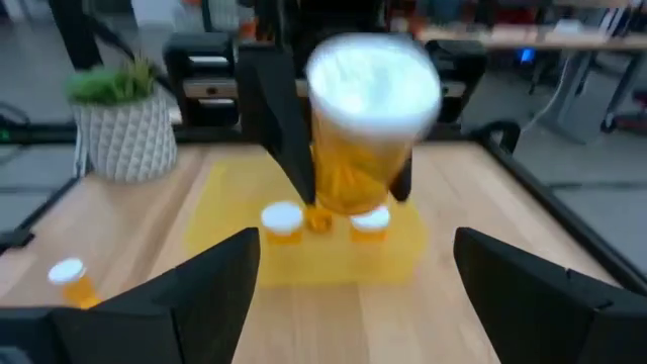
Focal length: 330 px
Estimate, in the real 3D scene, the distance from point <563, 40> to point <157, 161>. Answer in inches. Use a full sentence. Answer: The real-world distance between point <563, 40> and point <157, 161> is approximately 110.3in.
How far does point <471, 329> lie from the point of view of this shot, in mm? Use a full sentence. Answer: Looking through the camera, point <471, 329> is about 319mm away.
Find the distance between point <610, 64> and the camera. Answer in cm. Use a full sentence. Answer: The range from the camera to point <610, 64> is 287.5cm.
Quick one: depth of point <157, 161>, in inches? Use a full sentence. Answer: From the lens, point <157, 161> is about 20.6in away.
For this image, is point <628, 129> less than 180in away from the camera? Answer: yes
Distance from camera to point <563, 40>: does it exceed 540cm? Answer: no
